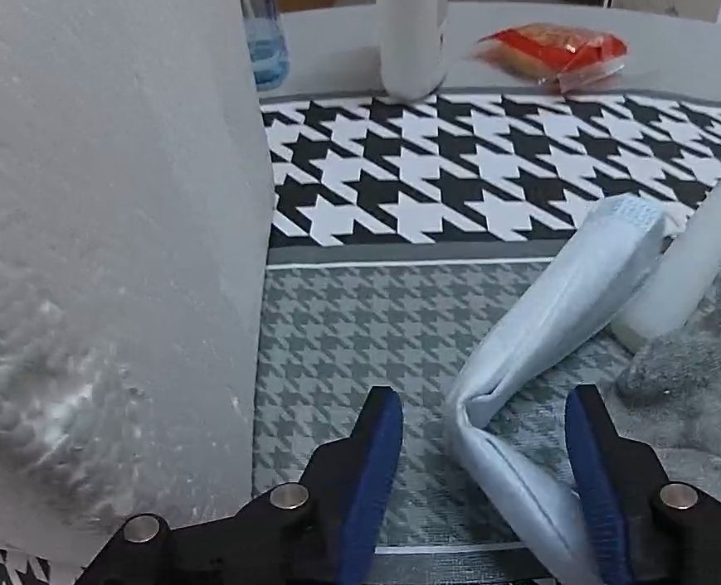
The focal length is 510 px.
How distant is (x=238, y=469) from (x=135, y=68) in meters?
0.101

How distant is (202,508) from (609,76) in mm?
308

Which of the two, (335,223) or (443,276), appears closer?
(443,276)

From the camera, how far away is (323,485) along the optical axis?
8.7 cm

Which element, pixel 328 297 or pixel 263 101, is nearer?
pixel 328 297

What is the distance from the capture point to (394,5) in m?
0.225

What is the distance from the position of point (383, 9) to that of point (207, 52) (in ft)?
0.447

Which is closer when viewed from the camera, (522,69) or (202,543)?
(202,543)

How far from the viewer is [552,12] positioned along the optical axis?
342 mm

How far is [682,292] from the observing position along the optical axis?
15.3cm

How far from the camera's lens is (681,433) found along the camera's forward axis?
0.109m

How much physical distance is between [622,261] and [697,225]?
7.3 cm

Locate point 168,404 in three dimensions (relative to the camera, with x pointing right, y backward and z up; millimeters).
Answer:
(-40, -98, -23)

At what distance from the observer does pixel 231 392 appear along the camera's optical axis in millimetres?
138

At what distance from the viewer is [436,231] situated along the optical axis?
202 millimetres

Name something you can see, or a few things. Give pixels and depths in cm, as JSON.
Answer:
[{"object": "folded blue cloth", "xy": [545, 345], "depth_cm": 12.3}]

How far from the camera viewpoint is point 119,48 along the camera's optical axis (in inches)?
3.18

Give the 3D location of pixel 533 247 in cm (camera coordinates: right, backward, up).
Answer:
(6.6, -18.9, 1.7)
